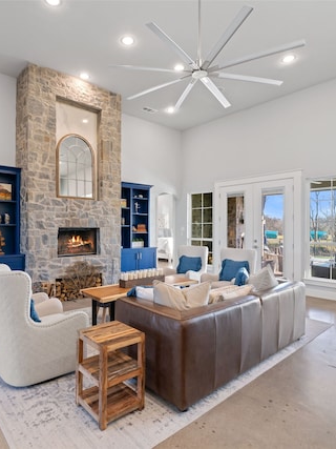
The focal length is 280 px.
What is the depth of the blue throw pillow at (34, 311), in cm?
248.3
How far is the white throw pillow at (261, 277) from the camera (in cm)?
310.0
